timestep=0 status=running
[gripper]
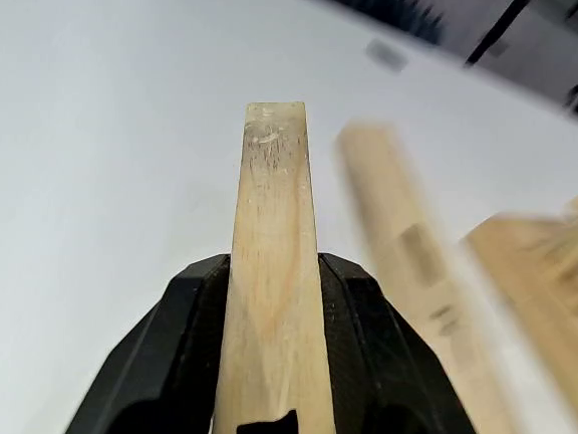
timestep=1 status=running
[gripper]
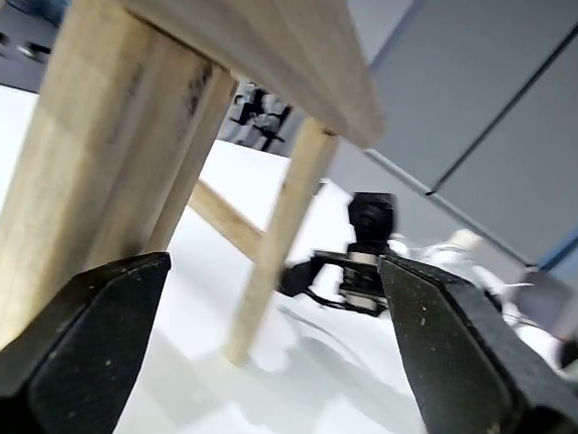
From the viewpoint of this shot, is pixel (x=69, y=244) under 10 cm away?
yep
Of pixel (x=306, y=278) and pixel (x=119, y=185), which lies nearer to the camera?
pixel (x=119, y=185)
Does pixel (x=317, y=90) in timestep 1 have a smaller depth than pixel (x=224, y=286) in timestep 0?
nope
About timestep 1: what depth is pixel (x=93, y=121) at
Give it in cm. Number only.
7.1
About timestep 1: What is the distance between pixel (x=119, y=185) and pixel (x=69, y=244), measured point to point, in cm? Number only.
2.0
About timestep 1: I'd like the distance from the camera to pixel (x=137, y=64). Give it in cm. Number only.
7.1
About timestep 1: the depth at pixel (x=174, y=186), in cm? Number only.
10.6
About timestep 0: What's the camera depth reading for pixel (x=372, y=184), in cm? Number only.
20.3
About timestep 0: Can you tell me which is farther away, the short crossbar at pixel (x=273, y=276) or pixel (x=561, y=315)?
pixel (x=561, y=315)
